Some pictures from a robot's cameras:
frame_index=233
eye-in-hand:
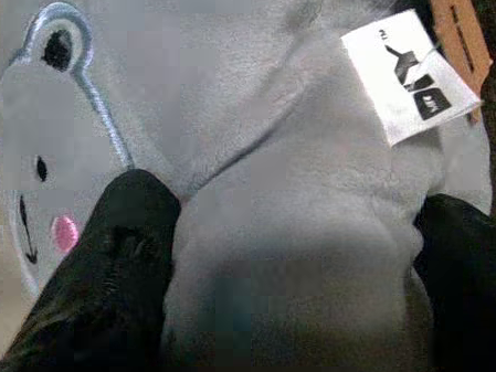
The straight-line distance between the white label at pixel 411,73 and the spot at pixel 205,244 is 0.05 m.
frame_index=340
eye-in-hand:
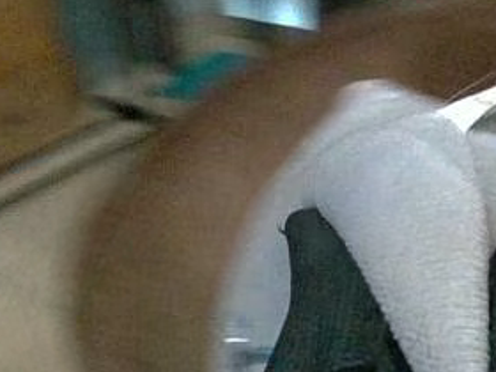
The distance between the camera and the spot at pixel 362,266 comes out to 0.07 m.
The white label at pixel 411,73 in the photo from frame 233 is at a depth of 0.09 m.
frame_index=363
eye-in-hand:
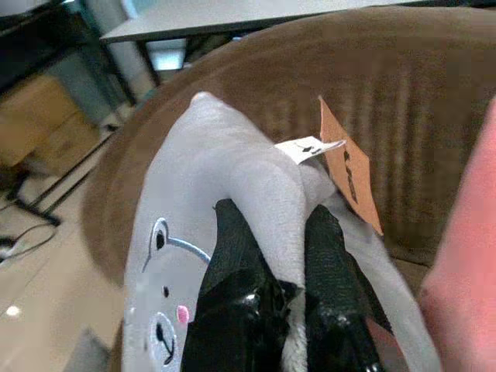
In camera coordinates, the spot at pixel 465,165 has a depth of 0.42 m.
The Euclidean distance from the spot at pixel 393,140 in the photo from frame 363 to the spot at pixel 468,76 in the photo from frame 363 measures 0.12 m.
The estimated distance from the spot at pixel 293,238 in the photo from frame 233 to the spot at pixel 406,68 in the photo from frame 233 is 0.04 m.
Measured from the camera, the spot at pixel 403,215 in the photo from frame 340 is 0.07 m away.
